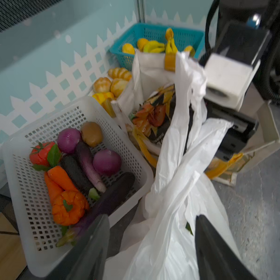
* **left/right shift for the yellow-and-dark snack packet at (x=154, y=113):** Right 1.2 cm.
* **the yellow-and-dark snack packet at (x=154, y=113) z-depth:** 34.1 cm.
